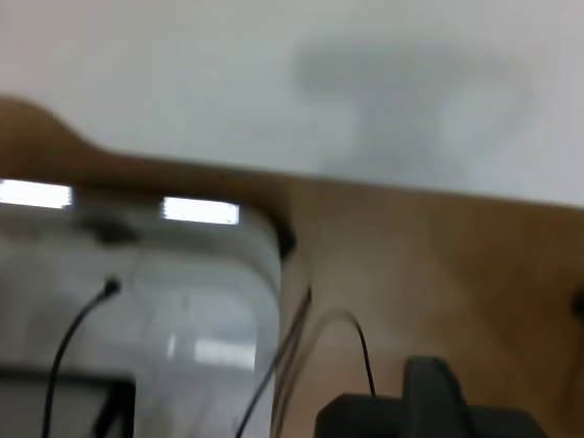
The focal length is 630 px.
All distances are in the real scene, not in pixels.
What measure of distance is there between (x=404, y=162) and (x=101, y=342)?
0.501 m

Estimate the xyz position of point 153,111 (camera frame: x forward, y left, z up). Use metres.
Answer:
(0.385, 0.084, 0.066)

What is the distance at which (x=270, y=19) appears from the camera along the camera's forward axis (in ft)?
1.221

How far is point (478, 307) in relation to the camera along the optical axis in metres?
1.139

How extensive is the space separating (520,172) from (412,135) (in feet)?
0.233

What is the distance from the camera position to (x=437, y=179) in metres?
0.396

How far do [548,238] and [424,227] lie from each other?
0.217 meters

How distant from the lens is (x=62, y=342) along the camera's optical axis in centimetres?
75.1

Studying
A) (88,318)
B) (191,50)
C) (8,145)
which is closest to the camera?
(191,50)

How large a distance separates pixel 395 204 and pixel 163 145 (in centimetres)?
74.2

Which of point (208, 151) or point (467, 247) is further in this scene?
point (467, 247)

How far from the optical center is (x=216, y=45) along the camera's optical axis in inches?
14.79

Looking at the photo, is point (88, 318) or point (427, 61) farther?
point (88, 318)

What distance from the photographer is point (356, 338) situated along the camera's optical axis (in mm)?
1146

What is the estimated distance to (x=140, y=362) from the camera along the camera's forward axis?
0.762 m

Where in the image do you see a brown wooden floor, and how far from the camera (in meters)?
[451,274], 1.122 meters

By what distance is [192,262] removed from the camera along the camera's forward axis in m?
0.740

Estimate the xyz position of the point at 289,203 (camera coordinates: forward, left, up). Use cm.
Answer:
(107.8, 0.4, 2.7)
